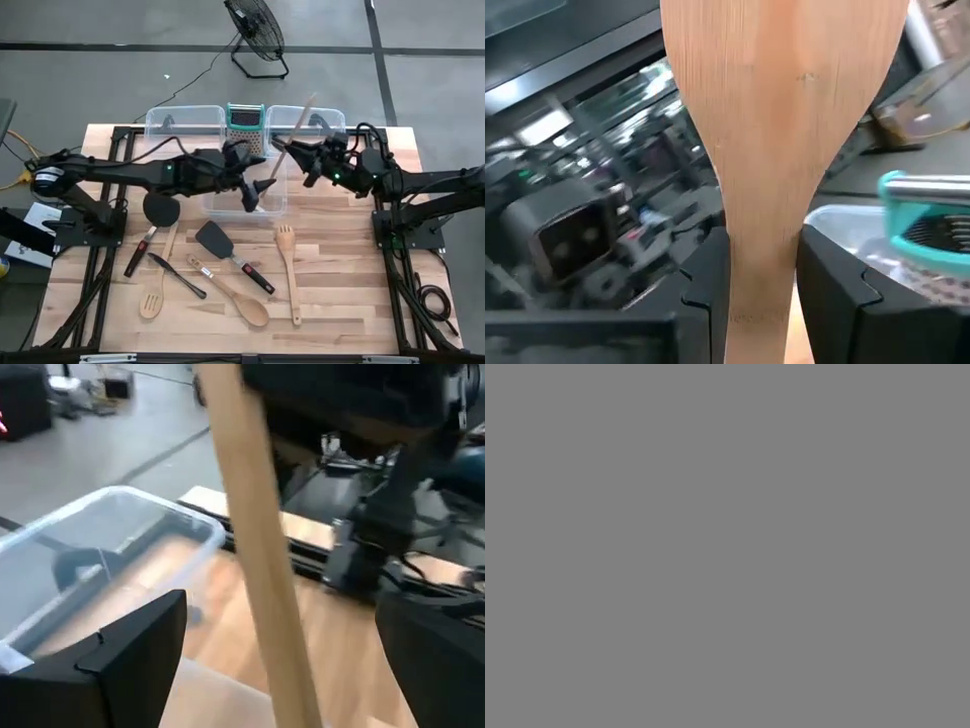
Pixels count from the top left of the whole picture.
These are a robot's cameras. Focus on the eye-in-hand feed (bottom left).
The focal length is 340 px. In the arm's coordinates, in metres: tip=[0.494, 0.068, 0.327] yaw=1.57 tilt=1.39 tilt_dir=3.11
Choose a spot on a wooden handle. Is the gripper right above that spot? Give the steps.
Wooden handle: at (261, 551)
Going straight down, the gripper lands at: (280, 628)
Offset right in the image ~ -0.010 m
Offset up in the image ~ 0.011 m
Image right, in the arm's axes = (cos(yaw), sin(yaw)) = (cos(1.57), sin(1.57)) = (0.001, 1.000)
Image up, in the arm's axes = (-sin(yaw), cos(yaw)) = (-1.000, 0.001)
Move = offset right * image right + offset up * image up = -0.010 * (0.001, 1.000) + 0.011 * (-1.000, 0.001) = (-0.011, -0.010) m
Goal = tip + move = (0.494, 0.068) + (-0.011, -0.010) = (0.483, 0.058) m
Length of the move = sqrt((-0.011)**2 + (-0.010)**2) = 0.015 m
Lined up (within 0.02 m)? 0.015 < 0.02, so yes
